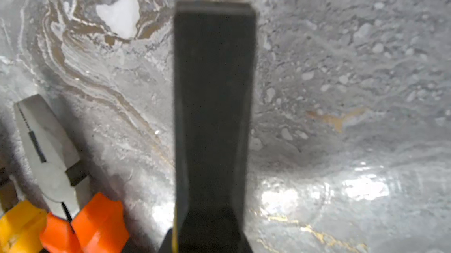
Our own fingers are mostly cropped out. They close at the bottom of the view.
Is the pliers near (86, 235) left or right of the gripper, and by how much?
left 6 centimetres
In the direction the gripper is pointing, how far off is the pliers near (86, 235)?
2 centimetres
